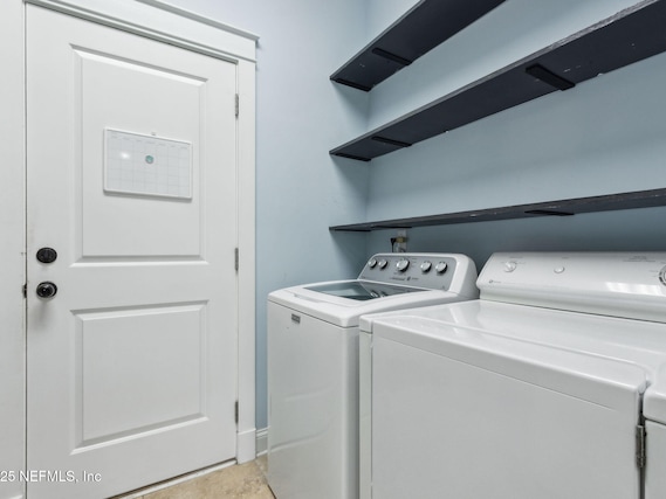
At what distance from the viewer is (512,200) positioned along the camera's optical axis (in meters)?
1.33

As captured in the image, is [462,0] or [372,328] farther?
[462,0]

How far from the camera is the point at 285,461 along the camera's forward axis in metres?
1.31

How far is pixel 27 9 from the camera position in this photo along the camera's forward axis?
4.29 ft

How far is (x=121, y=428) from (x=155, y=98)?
1465mm

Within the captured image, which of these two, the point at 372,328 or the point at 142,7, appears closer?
the point at 372,328

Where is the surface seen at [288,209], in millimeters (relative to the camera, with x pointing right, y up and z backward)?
(-244, 223, -1850)

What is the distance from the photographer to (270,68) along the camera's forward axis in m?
1.79

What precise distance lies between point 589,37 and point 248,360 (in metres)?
1.82

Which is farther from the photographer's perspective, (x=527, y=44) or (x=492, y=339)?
(x=527, y=44)

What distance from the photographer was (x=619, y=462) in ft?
1.49

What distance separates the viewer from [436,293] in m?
1.22

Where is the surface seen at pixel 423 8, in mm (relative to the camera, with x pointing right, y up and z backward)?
(383, 1016, -1369)

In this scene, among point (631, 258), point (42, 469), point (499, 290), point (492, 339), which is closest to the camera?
point (492, 339)

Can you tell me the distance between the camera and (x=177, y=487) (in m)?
1.53

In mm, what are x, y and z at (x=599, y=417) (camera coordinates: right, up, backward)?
(398, -251, -472)

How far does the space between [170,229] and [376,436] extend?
4.10 feet

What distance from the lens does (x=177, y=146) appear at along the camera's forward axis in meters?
1.56

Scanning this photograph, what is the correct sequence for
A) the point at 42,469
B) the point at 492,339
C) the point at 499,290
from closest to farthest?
the point at 492,339
the point at 499,290
the point at 42,469

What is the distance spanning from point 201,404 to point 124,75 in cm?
154

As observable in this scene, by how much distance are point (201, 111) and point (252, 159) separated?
31cm

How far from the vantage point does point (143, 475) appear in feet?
4.93

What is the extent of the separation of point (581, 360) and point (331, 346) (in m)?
0.65
